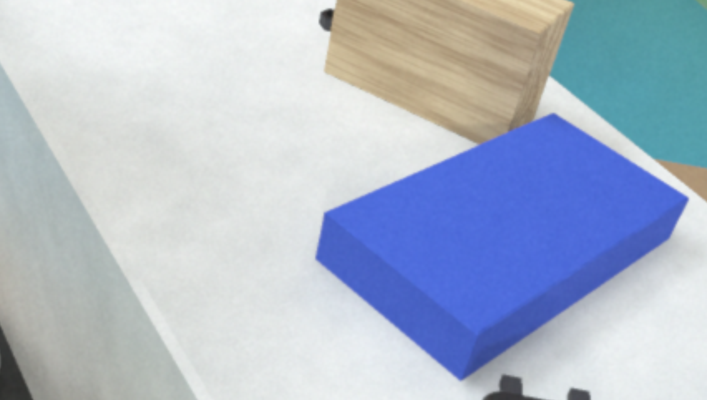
the block at pixel (443, 35)/the box at pixel (497, 238) farther from lens = The block
3D distance between the block at pixel (443, 35) and the box at pixel (497, 238) = 114 millimetres
the spot at pixel (29, 319) z-depth = 466 millimetres
